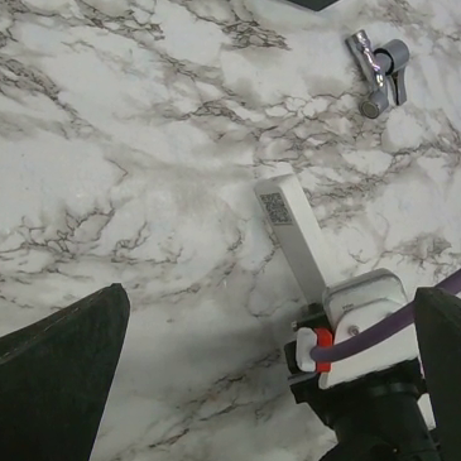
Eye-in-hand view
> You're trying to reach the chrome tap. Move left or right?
Right
